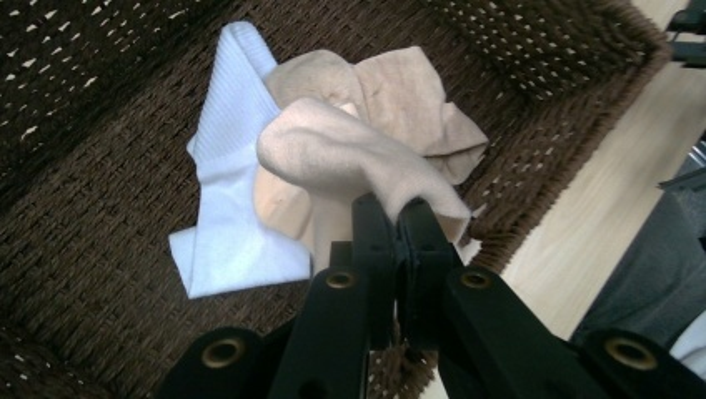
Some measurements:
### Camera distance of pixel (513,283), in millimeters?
311 millimeters

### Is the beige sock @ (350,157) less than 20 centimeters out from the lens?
Yep

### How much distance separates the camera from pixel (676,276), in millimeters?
414 millimeters

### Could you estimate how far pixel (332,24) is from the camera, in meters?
0.291 meters

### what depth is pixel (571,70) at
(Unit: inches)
10.3 inches

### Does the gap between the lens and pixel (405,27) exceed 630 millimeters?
Nope

